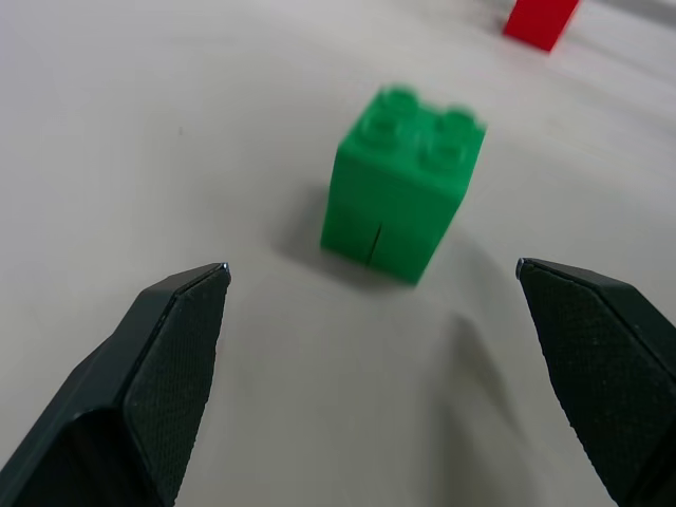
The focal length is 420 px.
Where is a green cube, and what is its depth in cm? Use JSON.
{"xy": [405, 163], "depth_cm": 9.5}
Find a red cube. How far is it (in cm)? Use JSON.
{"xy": [536, 21], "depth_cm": 23.8}
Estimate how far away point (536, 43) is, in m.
0.245
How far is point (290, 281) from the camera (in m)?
0.112
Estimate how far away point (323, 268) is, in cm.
11.6
